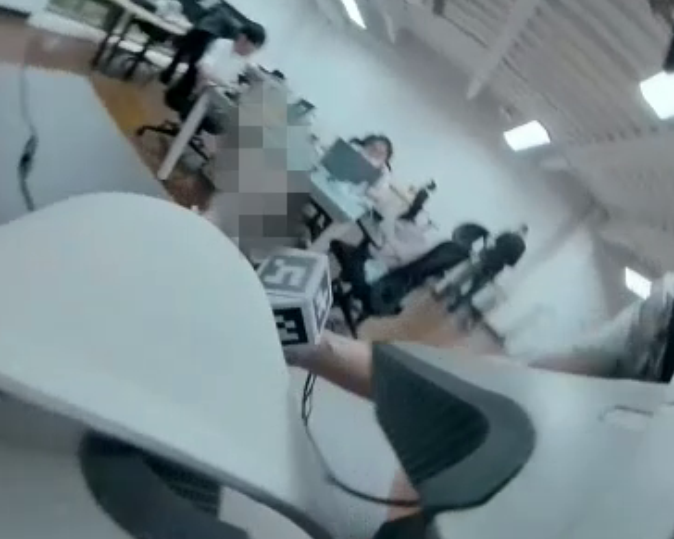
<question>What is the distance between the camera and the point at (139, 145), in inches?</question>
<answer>about 65.3 in</answer>
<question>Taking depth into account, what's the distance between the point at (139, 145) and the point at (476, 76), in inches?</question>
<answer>about 163.3 in</answer>
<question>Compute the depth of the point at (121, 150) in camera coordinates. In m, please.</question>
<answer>about 0.485 m</answer>
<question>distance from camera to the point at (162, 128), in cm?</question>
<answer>about 181.1 cm</answer>
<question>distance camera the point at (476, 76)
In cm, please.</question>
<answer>about 310.8 cm</answer>
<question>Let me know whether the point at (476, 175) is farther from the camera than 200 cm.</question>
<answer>yes</answer>
